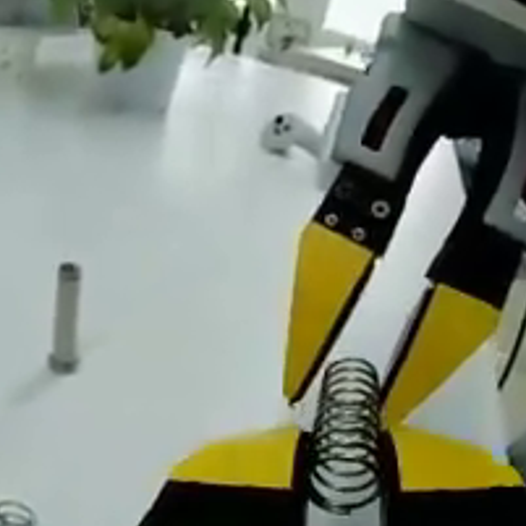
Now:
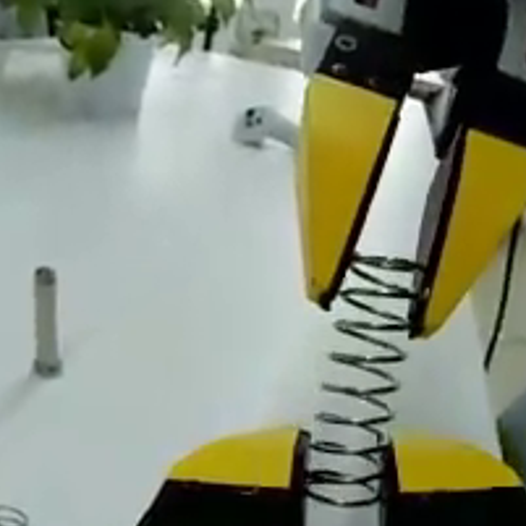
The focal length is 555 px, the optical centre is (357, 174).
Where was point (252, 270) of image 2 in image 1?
[272, 280]
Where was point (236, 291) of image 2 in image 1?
[256, 300]
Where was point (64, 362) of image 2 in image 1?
[81, 359]
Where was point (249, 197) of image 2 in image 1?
[271, 203]
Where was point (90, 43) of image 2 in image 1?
[123, 37]
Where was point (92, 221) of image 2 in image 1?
[115, 217]
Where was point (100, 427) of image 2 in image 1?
[113, 427]
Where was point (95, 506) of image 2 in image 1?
[99, 500]
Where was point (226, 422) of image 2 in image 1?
[238, 431]
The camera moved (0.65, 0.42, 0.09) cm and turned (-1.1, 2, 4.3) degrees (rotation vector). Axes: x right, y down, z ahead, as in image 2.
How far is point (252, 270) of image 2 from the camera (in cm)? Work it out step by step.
In image 1: (272, 280)
Lens distortion: small
Without the rotation = (272, 280) rotated by (1.1, -2, -4.3) degrees = (260, 276)
Parallax in x = 260 - 252 = 8 px, too small to triangulate
Estimated depth ≈ 40.6 cm
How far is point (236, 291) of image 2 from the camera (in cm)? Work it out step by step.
In image 1: (256, 300)
Lens distortion: small
Without the rotation = (256, 300) rotated by (1.1, -2, -4.3) degrees = (246, 298)
Parallax in x = 246 - 236 = 10 px
Pixels from centre = 246 - 357 = -111 px
Depth = (focal length · move right - pixels from centre · move ahead) / parallax = (555 · 0.65 - (-111) · 0.09) / 10 = (360.75 - (-9.99)) / 10 = 370.74 / 10 = 37.1 cm
